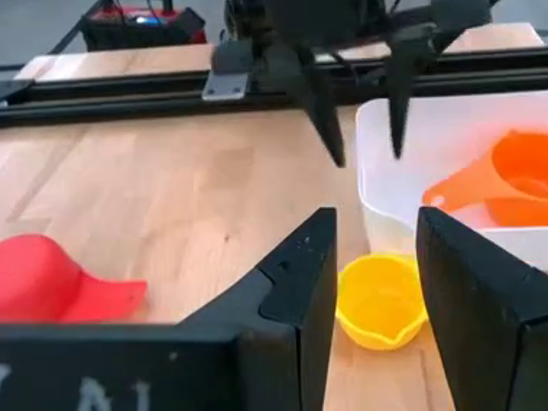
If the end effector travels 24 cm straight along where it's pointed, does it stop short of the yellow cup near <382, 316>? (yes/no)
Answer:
No.
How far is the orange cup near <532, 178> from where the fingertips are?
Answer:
32.4 cm.
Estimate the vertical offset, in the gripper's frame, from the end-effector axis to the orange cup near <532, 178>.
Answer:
Down: 9.8 cm.
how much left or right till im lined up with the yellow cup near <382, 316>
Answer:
Right: 2.1 cm.
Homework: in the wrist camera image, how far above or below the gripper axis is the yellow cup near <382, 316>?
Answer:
Down: 16.2 cm.
